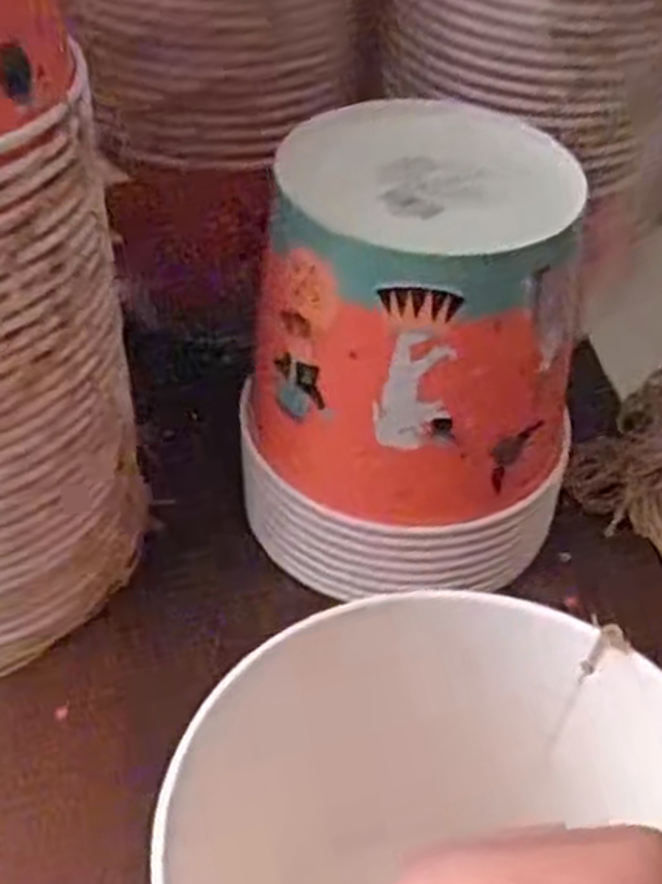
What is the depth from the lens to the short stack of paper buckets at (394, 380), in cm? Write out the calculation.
Edge pixels: (420, 97), (388, 592)
Real span parallel to the image plane: about 23.1 cm
Span in the image = sqrt((420 - 388)^2 + (592 - 97)^2) = 496 px
Focal length: about 1030 px
Distance = focal length * real span / span in the image = 1030 * 23.1 / 496 = 48.0 cm
